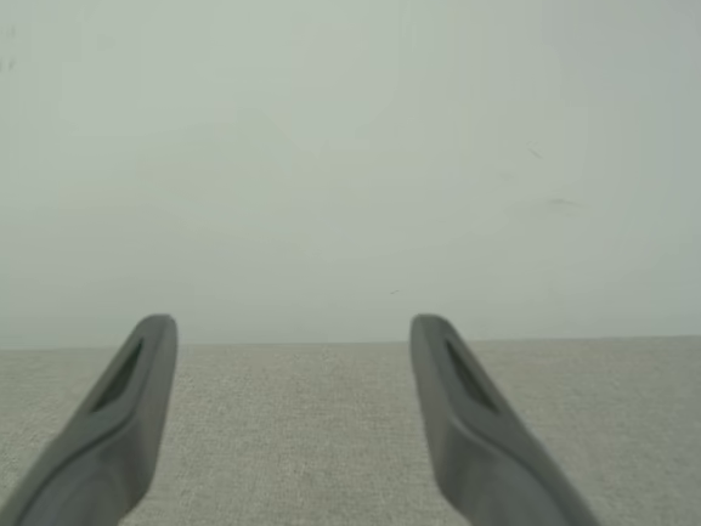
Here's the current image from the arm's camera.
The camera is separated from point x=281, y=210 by 63 cm.
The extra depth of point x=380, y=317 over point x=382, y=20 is 10 cm.
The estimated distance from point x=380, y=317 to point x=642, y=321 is 27 cm.
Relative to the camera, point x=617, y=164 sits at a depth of 60 cm.
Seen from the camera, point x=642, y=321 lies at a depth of 65 cm.
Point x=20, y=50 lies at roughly 58 cm from the camera.
